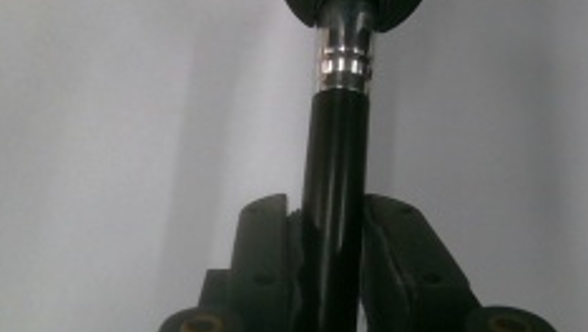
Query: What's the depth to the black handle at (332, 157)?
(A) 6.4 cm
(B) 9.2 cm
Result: B
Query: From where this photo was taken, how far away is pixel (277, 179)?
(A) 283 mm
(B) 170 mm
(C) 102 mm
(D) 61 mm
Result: B
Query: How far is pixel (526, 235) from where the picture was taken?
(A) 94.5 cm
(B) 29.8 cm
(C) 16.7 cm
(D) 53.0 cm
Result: C
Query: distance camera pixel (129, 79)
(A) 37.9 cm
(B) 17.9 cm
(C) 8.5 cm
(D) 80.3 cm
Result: B
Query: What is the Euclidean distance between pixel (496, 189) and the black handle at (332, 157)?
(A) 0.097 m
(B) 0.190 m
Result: A
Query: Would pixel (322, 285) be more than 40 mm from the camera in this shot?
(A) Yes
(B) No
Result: A
